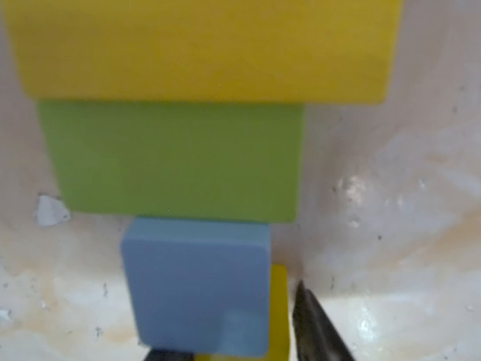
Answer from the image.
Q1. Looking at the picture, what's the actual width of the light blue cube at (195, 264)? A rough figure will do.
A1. approx. 3 cm

